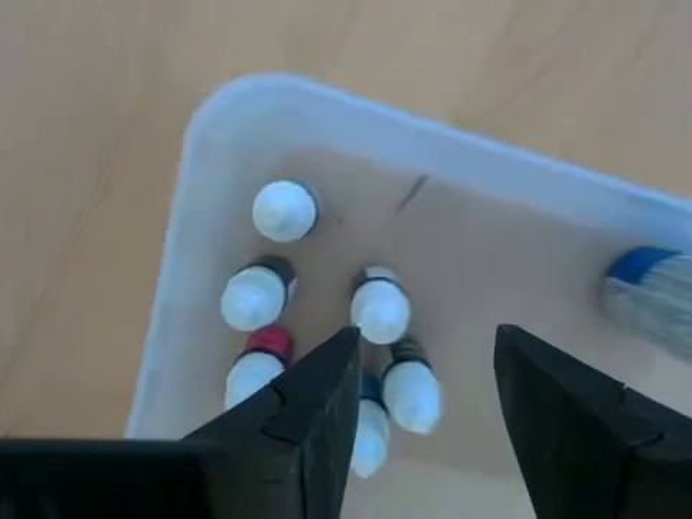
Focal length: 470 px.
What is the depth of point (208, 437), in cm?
5.8
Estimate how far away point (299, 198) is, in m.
0.13
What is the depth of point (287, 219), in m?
0.13
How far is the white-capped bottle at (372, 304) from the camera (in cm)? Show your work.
True size ~ 1.7 cm
Opposite edges: (351, 304), (410, 304)
Size in the image = 410 - 351 = 59 px
Distance = focal length * true size / size in the image = 470 * 1.7 / 59 = 13.5 cm
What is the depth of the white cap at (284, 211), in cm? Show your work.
True size ~ 1.8 cm
Opposite edges: (284, 180), (284, 241)
Size in the image = 241 - 180 = 61 px
Distance = focal length * true size / size in the image = 470 * 1.8 / 61 = 13.9 cm
